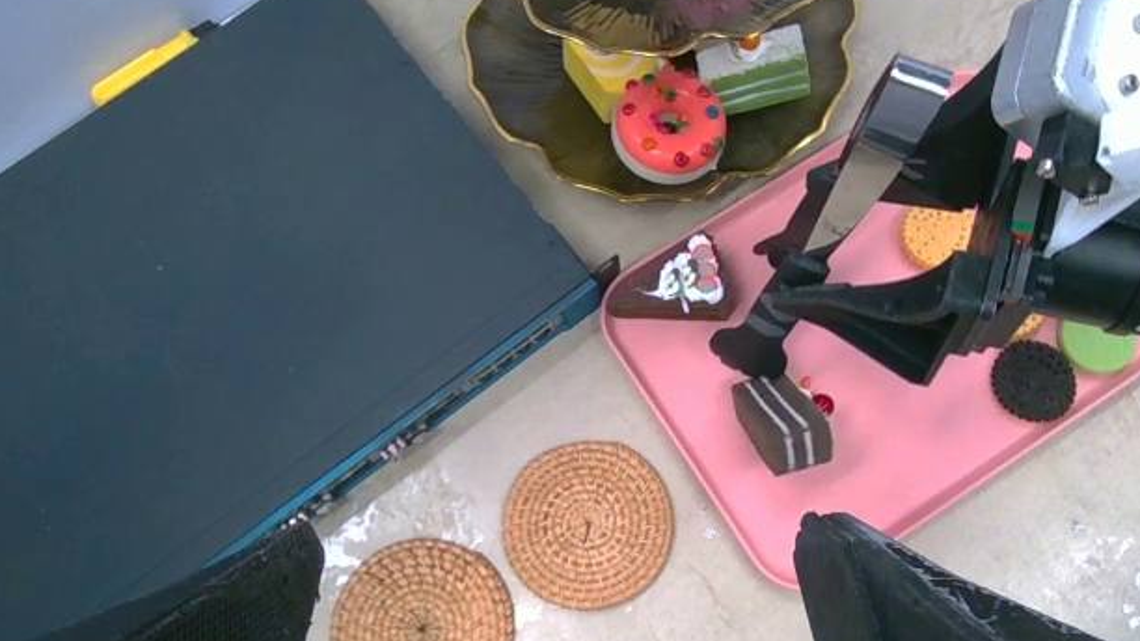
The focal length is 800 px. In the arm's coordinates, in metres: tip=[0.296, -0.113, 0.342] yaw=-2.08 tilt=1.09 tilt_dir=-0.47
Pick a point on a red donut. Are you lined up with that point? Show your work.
Red donut: pixel (669, 120)
Spot straight below the gripper: (632, 584)
Offset right in the image: about 0.024 m
Offset up in the image: about 0.262 m
Image right, in the arm's axes = (cos(yaw), sin(yaw)) = (cos(-2.08), sin(-2.08)) = (-0.487, -0.873)
Image up, in the arm's axes = (-sin(yaw), cos(yaw)) = (0.873, -0.487)
Move = offset right * image right + offset up * image up = 0.024 * (-0.487, -0.873) + 0.262 * (0.873, -0.487) = (0.217, -0.149) m
Target = tip + move = (0.296, -0.113) + (0.217, -0.149) = (0.513, -0.262) m
Distance to move = sqrt(0.217^2 + (-0.149)^2) = 0.263 m
Lined up (within 0.02 m)? 0.263 >= 0.02, so no
